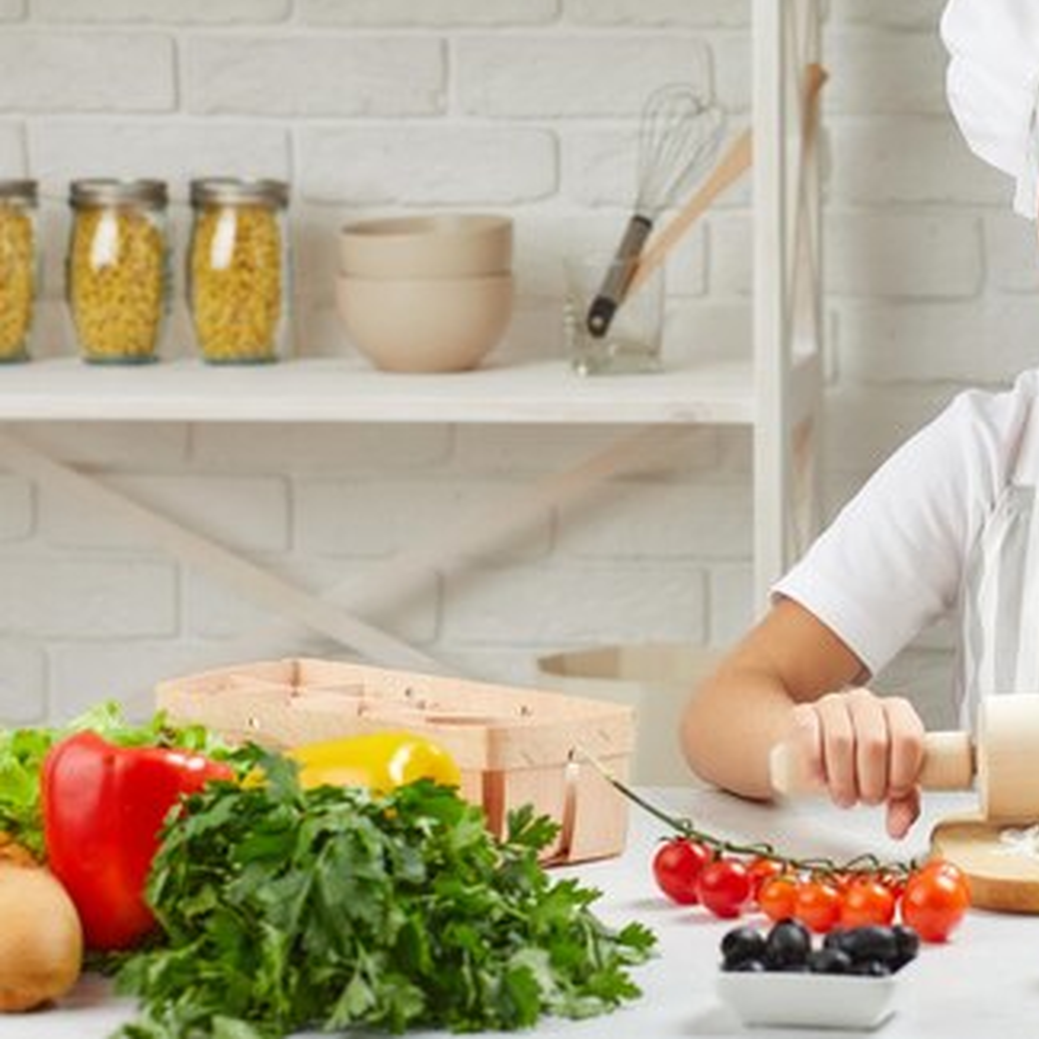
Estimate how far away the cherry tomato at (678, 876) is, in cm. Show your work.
Opposite edges: (688, 839), (668, 900)
True size: about 3.1 cm
Size in pixels = sqrt((688 - 668)^2 + (900 - 839)^2) = 64 px
Focal length: about 4950 px
Depth = focal length * true size / size in pixels = 4950 * 3.1 / 64 = 239.8 cm
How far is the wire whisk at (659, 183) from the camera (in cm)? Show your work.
Opposite edges: (699, 92), (580, 330)
True size: about 20.2 cm
Size in pixels = sqrt((699 - 580)^2 + (330 - 92)^2) = 266 px
Depth = focal length * true size / size in pixels = 4950 * 20.2 / 266 = 375.9 cm
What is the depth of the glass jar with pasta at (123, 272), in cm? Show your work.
Opposite edges: (117, 178), (117, 365)
True size: about 13.8 cm
Size in pixels = 365 - 178 = 187 px
Depth = focal length * true size / size in pixels = 4950 * 13.8 / 187 = 365.3 cm
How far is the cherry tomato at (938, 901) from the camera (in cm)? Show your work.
Opposite edges: (934, 859), (934, 944)
True size: about 4.0 cm
Size in pixels = 944 - 859 = 85 px
Depth = focal length * true size / size in pixels = 4950 * 4.0 / 85 = 232.9 cm
